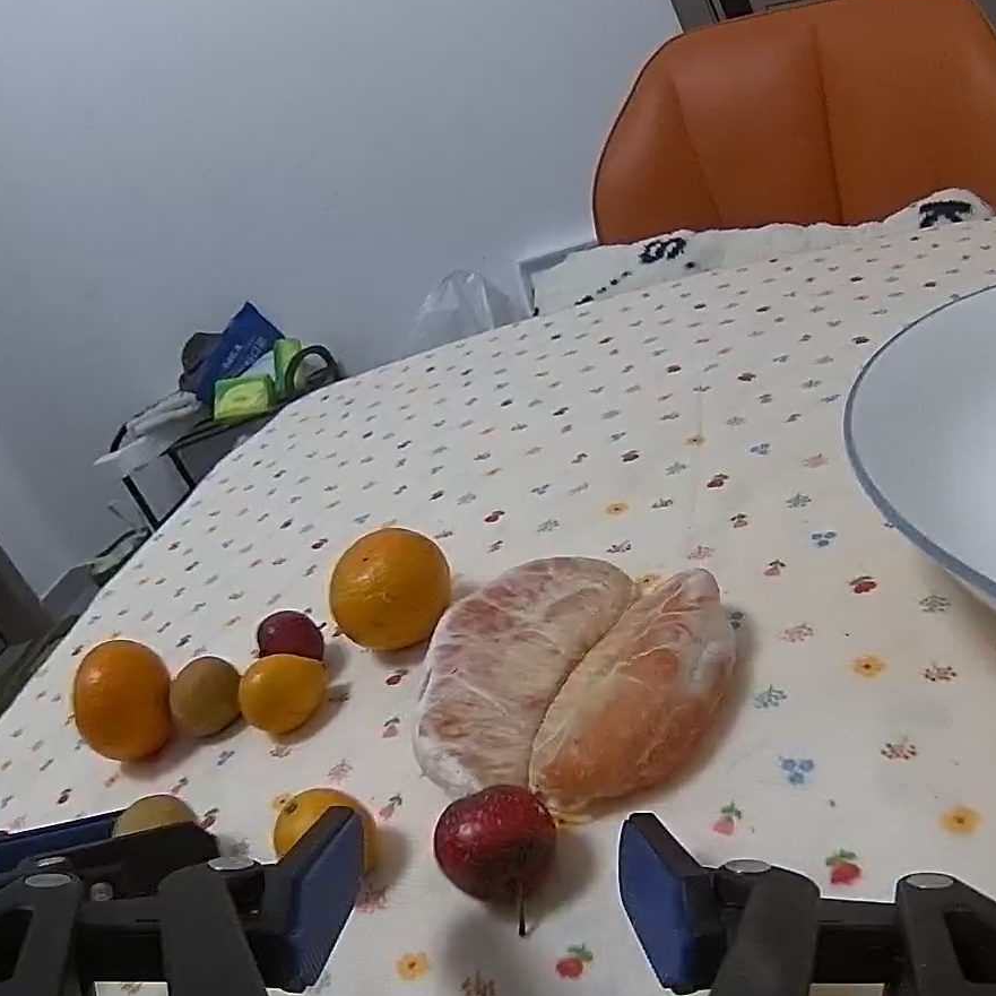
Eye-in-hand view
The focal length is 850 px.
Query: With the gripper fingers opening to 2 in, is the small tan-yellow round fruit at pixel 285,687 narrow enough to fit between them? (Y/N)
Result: Y.
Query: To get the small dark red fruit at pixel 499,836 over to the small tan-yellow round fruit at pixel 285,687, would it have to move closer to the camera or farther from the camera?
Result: Farther.
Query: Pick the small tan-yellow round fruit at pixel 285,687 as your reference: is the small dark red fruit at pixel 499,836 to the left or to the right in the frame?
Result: Right.
